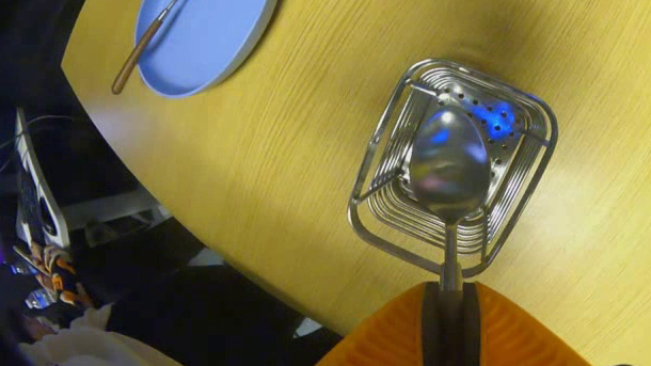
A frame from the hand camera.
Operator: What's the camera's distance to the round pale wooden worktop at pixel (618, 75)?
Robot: 17 centimeters
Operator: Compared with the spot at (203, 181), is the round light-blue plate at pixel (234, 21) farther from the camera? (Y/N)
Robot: N
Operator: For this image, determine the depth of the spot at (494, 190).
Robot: 22 centimeters
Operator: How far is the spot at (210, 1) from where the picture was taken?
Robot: 31 centimeters
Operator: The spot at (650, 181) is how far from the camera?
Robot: 17 centimeters
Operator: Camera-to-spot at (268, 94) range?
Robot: 30 centimeters
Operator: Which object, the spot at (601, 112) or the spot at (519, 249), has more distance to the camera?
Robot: the spot at (519, 249)
